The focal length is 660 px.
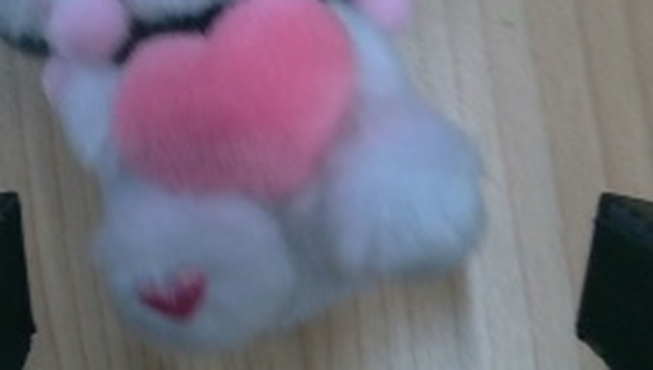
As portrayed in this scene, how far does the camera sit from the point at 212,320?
0.079 meters

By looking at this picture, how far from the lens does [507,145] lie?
0.448 feet

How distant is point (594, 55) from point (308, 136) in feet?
0.281

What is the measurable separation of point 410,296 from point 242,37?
0.072 meters

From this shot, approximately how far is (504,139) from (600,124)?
20mm

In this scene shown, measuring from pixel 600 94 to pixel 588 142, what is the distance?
0.40 inches

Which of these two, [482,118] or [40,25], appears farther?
[482,118]

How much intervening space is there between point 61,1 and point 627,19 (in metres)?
0.113

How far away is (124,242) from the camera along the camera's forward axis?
78 mm

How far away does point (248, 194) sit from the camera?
7.9cm

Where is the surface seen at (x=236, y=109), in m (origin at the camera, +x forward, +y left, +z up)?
(0.077, 0.011, 0.009)

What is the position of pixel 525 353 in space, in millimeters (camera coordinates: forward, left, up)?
(135, -39, -33)

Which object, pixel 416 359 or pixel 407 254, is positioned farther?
pixel 416 359

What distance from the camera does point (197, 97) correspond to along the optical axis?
0.077m

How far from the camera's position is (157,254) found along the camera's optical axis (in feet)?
0.253

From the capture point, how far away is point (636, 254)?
0.085m

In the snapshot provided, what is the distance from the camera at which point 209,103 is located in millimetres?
76

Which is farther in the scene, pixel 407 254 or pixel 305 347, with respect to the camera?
pixel 305 347

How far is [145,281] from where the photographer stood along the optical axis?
0.077m

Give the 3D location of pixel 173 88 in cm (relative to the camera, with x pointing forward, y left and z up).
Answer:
(7.7, 1.8, 1.2)
